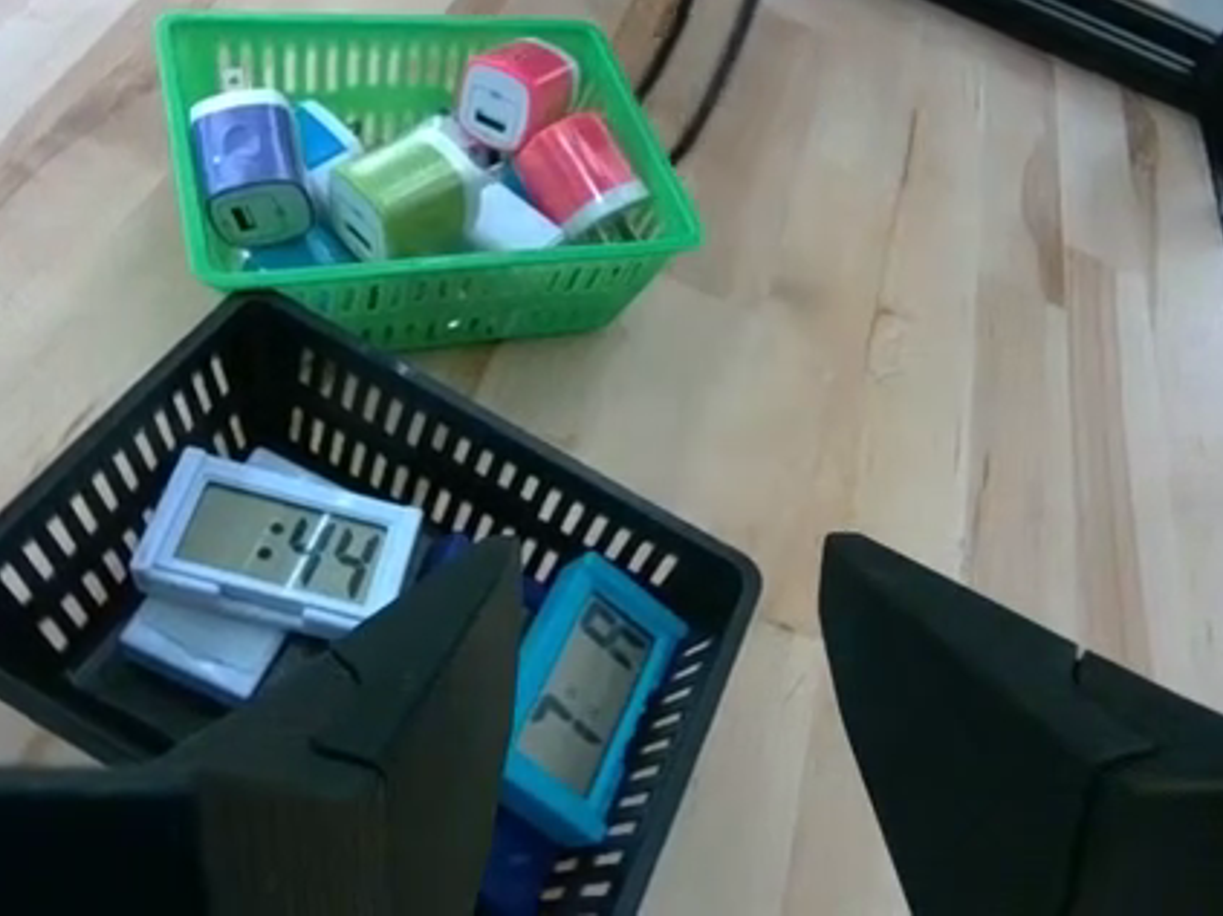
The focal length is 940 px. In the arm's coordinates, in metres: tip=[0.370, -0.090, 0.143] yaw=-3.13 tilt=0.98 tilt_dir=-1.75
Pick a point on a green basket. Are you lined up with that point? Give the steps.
Green basket: at (498, 296)
Where the gripper would land, going straight down: (462, 827)
Offset right in the picture ≈ -0.005 m, after correcting for the viewing angle (in raw pixels, the point is right of the landing spot)
Offset up in the picture ≈ 0.148 m
Picture right, in the arm's axes = (cos(yaw), sin(yaw)) = (cos(-3.13), sin(-3.13)) = (-1.000, -0.012)
Picture up, in the arm's axes = (-sin(yaw), cos(yaw)) = (0.012, -1.000)
Move = offset right × picture right + offset up × picture up = -0.005 × (-1.000, -0.012) + 0.148 × (0.012, -1.000) = (0.007, -0.148) m
Target = tip + move = (0.370, -0.090) + (0.007, -0.148) = (0.377, -0.238) m
Distance to move = √(0.007² + (-0.148)²) = 0.148 m
Lined up (within 0.02 m)? 0.148 ≥ 0.02, so no
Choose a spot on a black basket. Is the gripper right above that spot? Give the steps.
Black basket: at (394, 426)
Where the gripper would land, going straight down: (462, 827)
Offset right in the picture ≈ -0.031 m
Offset up in the picture ≈ 0.099 m
Picture right, in the arm's axes = (cos(yaw), sin(yaw)) = (cos(-3.13), sin(-3.13)) = (-1.000, -0.012)
Picture up, in the arm's axes = (-sin(yaw), cos(yaw)) = (0.012, -1.000)
Move = offset right × picture right + offset up × picture up = -0.031 × (-1.000, -0.012) + 0.099 × (0.012, -1.000) = (0.032, -0.099) m
Target = tip + move = (0.370, -0.090) + (0.032, -0.099) = (0.402, -0.189) m
Distance to move = √(0.032² + (-0.099)²) = 0.104 m
Lined up (within 0.02 m)? 0.104 ≥ 0.02, so no
